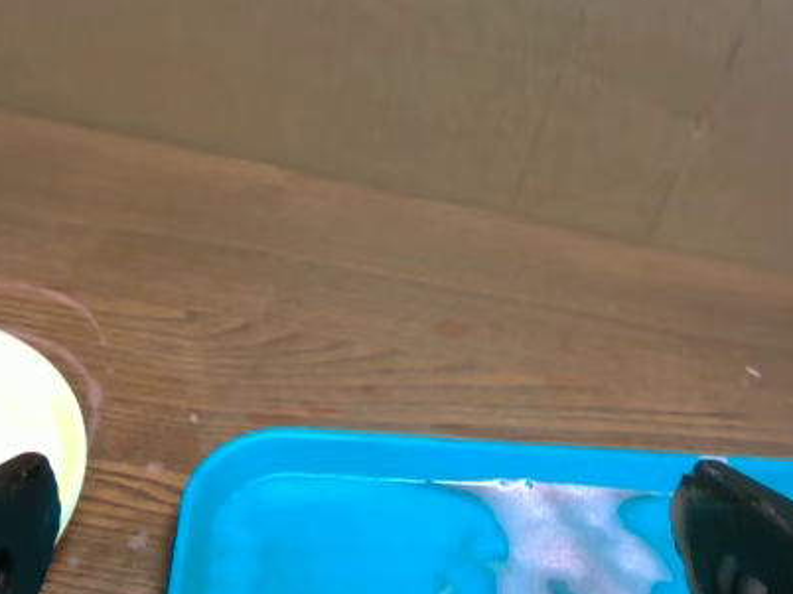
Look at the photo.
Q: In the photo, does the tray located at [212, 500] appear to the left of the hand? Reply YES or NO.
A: YES.
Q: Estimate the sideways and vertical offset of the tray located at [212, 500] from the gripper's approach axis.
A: Left by 2.6 inches, down by 5.4 inches.
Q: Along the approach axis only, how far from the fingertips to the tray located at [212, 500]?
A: About 5.1 inches.
